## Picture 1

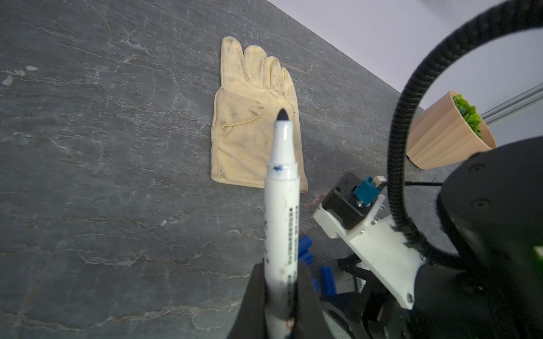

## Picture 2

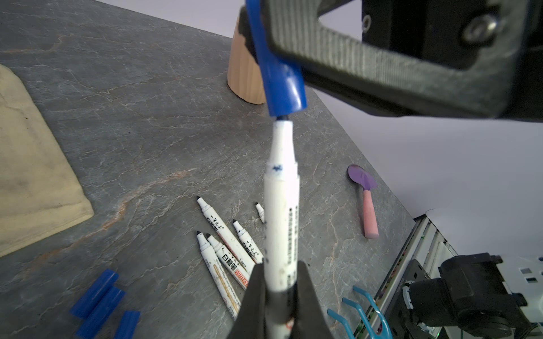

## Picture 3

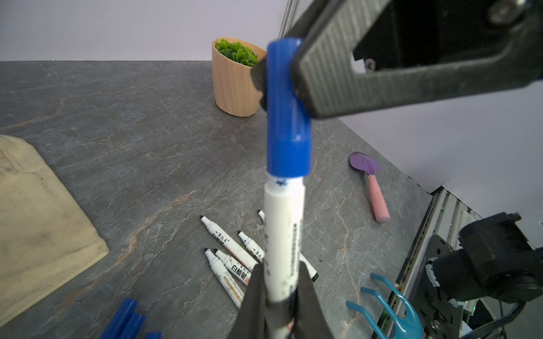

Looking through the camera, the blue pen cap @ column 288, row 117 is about 5.0 cm away.
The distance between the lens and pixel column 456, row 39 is 6.3 cm.
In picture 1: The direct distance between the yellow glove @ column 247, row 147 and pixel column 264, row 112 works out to 7.0 cm.
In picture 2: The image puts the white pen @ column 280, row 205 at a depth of 5.8 cm.
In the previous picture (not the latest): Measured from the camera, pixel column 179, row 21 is 48.6 cm away.
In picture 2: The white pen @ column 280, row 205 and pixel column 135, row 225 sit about 22.7 cm from each other.
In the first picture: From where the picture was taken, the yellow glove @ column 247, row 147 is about 25.2 cm away.
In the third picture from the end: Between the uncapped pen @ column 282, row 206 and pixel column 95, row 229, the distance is 18.6 cm.
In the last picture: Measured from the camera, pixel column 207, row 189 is 31.2 cm away.
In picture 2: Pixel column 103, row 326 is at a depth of 16.4 cm.
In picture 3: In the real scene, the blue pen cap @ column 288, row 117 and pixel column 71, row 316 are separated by 27.8 cm, point to point.
